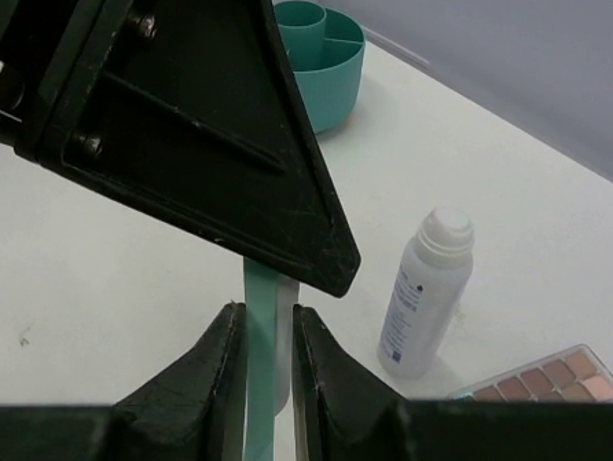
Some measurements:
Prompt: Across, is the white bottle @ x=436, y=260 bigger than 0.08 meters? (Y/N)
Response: N

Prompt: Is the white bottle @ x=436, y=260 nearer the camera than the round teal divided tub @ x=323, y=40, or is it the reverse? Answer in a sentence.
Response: In this photo, of the white bottle @ x=436, y=260 and the round teal divided tub @ x=323, y=40, the one closer to the camera is the white bottle.

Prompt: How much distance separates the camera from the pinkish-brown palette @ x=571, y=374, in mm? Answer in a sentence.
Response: The pinkish-brown palette @ x=571, y=374 lies at roughly 410 millimeters from the camera.

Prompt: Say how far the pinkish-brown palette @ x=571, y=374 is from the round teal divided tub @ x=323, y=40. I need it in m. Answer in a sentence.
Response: From the pinkish-brown palette @ x=571, y=374 to the round teal divided tub @ x=323, y=40 it is 0.389 meters.

